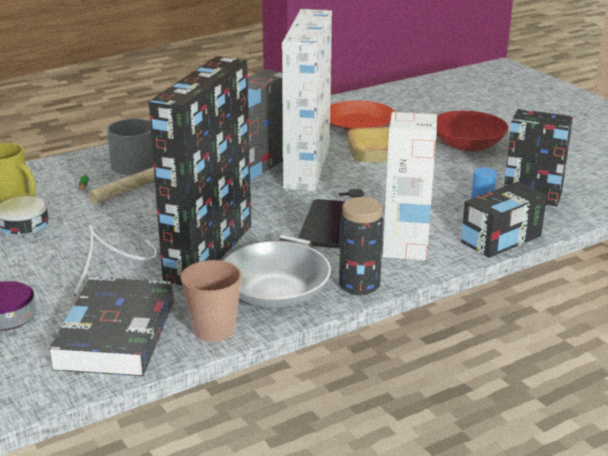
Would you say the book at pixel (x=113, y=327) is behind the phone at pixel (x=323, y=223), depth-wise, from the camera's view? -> No.
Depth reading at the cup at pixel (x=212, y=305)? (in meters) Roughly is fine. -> 1.3 m.
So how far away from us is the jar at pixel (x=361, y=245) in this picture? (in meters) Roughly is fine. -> 1.4 m.
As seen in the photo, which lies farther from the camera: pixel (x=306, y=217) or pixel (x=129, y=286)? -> Pixel (x=306, y=217).
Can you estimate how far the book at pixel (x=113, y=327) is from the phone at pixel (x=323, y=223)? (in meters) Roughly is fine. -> 0.5 m.
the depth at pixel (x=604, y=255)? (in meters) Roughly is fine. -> 2.9 m.
